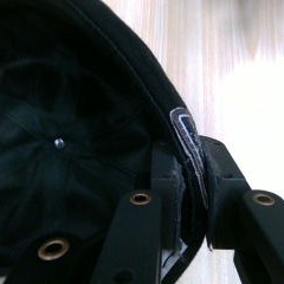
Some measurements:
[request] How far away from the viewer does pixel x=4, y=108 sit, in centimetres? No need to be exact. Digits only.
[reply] 18
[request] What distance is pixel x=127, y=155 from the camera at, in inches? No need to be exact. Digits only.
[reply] 6
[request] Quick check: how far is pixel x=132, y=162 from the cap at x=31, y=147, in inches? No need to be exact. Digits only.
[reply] 3
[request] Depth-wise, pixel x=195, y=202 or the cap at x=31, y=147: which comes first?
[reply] pixel x=195, y=202
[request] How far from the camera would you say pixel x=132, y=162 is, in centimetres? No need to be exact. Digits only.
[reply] 16
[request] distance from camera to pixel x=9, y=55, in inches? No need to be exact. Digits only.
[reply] 7
